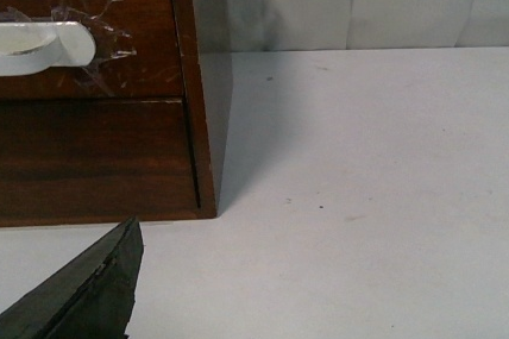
Query: Let me know the depth of the drawer at (55, 161). (in cm) A rough figure will do.
Result: 35 centimetres
Query: How far do I shift left or right to line up with the drawer at (55, 161), in cm? A rough figure will do.
Result: left 18 centimetres
